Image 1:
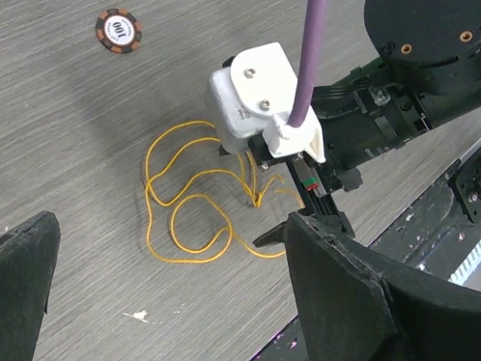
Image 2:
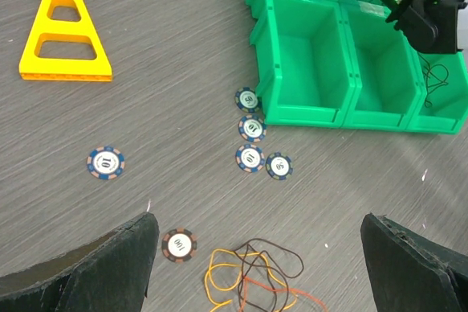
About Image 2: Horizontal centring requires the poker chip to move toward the right.
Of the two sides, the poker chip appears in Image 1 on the left.
